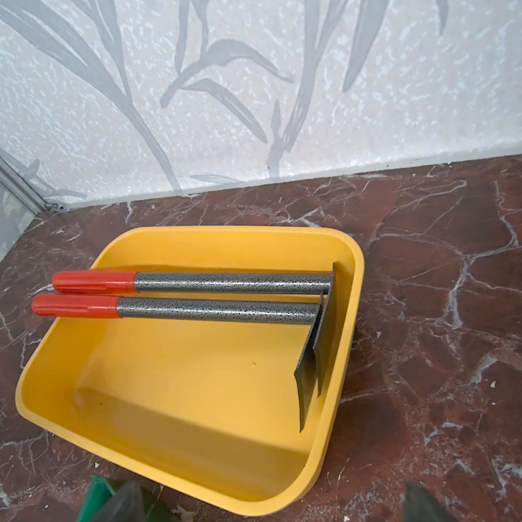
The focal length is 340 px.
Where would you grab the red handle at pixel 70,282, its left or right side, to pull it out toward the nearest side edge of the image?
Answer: left
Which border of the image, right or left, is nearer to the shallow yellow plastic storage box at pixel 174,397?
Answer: left
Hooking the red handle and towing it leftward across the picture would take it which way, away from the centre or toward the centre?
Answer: away from the centre
